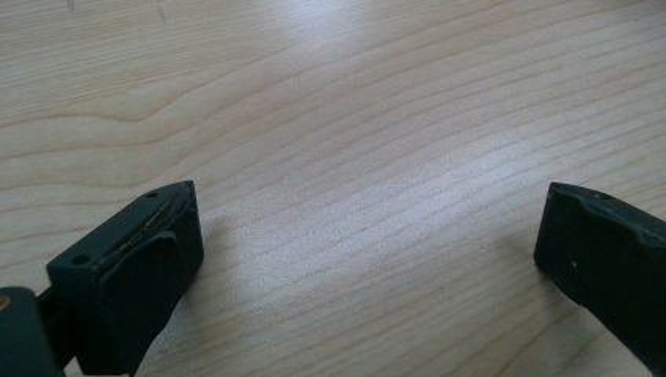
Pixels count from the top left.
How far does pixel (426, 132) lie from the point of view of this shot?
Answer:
Depth: 0.113 m.
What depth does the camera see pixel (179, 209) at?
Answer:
It's about 0.075 m away.
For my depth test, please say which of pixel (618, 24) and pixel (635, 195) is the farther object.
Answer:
Pixel (618, 24) is further.
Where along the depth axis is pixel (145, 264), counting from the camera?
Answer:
About 0.064 m from the camera.
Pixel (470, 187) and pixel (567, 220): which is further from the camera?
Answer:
It would be pixel (470, 187).
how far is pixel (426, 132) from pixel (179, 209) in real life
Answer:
Around 0.078 m.
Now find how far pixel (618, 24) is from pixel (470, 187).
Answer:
About 0.098 m apart.
